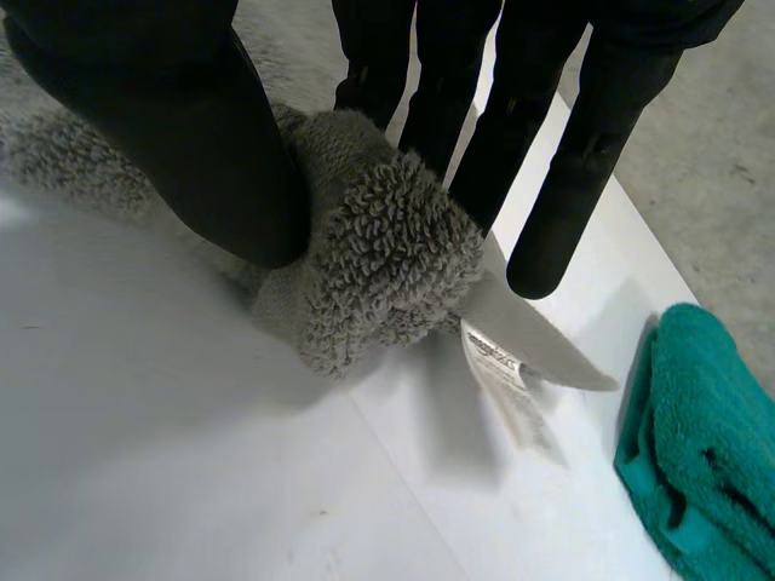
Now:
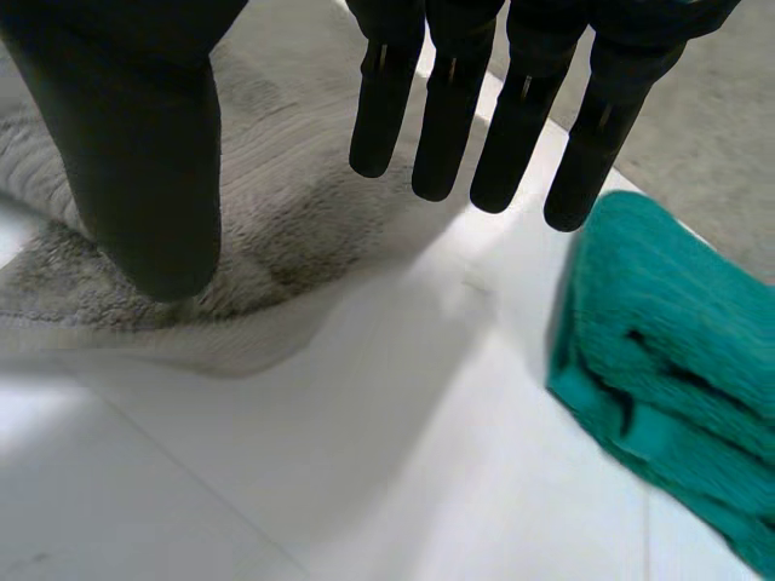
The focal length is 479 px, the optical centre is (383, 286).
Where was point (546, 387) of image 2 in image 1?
[614, 466]
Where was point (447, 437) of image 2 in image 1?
[548, 490]
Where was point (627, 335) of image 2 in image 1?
[704, 452]
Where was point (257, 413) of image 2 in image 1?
[436, 437]
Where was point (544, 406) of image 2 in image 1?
[609, 480]
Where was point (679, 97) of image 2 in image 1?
[756, 226]
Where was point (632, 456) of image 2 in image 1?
[671, 546]
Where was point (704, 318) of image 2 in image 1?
[768, 458]
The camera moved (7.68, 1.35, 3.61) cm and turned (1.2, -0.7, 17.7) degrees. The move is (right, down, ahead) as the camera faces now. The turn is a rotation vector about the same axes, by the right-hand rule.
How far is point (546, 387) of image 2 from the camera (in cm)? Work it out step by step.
Match in image 1: (614, 466)
Lens distortion: small
Corrected for the turn = (614, 466) rotated by (-1.2, 0.7, -17.7) degrees = (669, 398)
Disparity in x = 669 - 546 = 123 px
Pixels from centre = 669 - 383 = 286 px
Depth = (focal length · move right - pixels from centre · move ahead) / disparity = (479 · 7.68 - 286 · 3.61) / 123 = (3678.72 - 1032.46) / 123 = 2646.26 / 123 = 21.5 cm
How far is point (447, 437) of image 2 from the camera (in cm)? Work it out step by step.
Match in image 1: (548, 490)
Lens distortion: small
Corrected for the turn = (548, 490) rotated by (-1.2, 0.7, -17.7) degrees = (612, 441)
Disparity in x = 612 - 447 = 165 px
Pixels from centre = 612 - 383 = 229 px
Depth = (focal length · move right - pixels from centre · move ahead) / disparity = (479 · 7.68 - 229 · 3.61) / 165 = (3678.72 - 826.69) / 165 = 2852.03 / 165 = 17.3 cm
